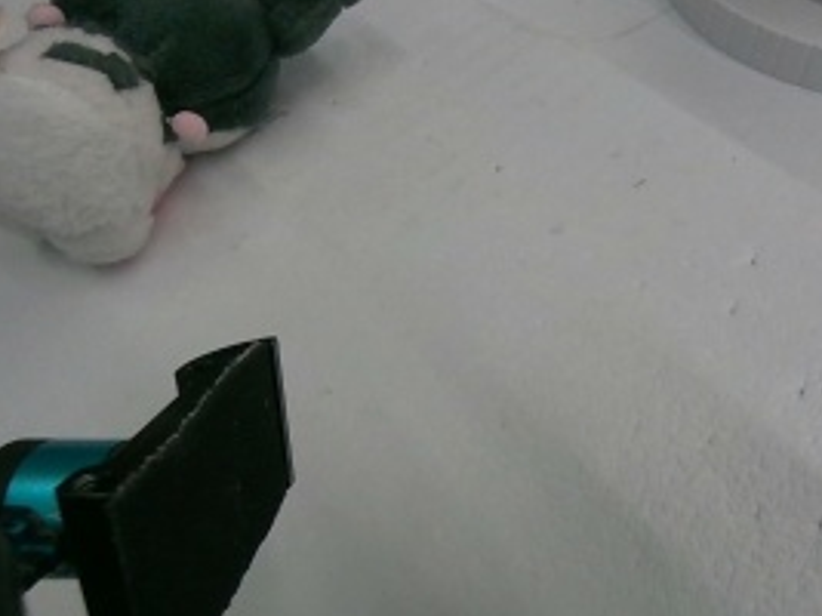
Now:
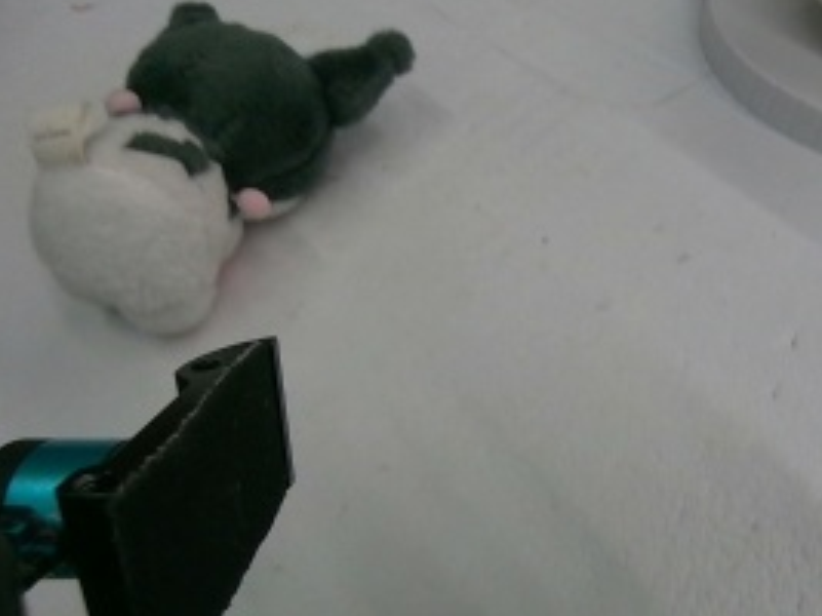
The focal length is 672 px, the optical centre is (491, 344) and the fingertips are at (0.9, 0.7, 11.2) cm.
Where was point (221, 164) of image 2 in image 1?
[153, 83]
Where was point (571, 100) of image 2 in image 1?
[528, 34]
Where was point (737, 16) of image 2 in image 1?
out of view
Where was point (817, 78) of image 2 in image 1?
[777, 5]
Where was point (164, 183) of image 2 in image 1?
[87, 94]
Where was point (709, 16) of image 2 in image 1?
out of view
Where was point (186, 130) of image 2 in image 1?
[113, 45]
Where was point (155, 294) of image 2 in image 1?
[82, 215]
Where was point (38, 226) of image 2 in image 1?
out of view
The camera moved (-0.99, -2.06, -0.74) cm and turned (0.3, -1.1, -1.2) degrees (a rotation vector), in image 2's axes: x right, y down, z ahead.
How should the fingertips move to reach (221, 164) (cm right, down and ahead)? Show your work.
In image 1: (153, 83)
Lens distortion: small
With the camera's turn undone = (153, 83) rotated by (-0.3, 1.1, 1.2) degrees = (175, 83)
Parallax in y = 83 - 164 = -81 px
Pixels from centre = 83 - 344 = -261 px
Depth = (focal length · move down - pixels from centre · move ahead) / parallax = (672 · (-2.06) - (-261) · (-0.74)) / (-81) = (-1384.32 - 193.14) / (-81) = -1577.46 / (-81) = 19.5 cm
Right of the camera = (x - centre x) · depth / focal length = (221 - 491) · 19.5 / 672 = -7.8 cm
Down from the camera = (y - centre y) · depth / focal length = (164 - 344) · 19.5 / 672 = -5.2 cm
Offset = (right, down, depth) - fingertips = (-7.8, -5.2, 19.5) - (0.9, 0.7, 11.2) = (-8.7, -5.9, 8.3) cm
If I closed now, would that point be between the fingertips? no
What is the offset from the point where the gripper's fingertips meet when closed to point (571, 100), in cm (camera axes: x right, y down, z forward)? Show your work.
In image 1: (528, 34)
Lens distortion: small
With the camera's turn undone = (528, 34) rotated by (-0.3, 1.1, 1.2) degrees = (547, 39)
Parallax in y = 39 - 100 = -61 px
Pixels from centre = 39 - 344 = -305 px
Depth = (focal length · move down - pixels from centre · move ahead) / parallax = (672 · (-2.06) - (-305) · (-0.74)) / (-61) = (-1384.32 - 225.7) / (-61) = -1610.02 / (-61) = 26.4 cm
Right of the camera = (x - centre x) · depth / focal length = (571 - 491) · 26.4 / 672 = 3.1 cm
Down from the camera = (y - centre y) · depth / focal length = (100 - 344) · 26.4 / 672 = -9.6 cm
Offset = (right, down, depth) - fingertips = (3.1, -9.6, 26.4) - (0.9, 0.7, 11.2) = (2.2, -10.3, 15.2) cm
If I closed now, would that point be between the fingertips? no
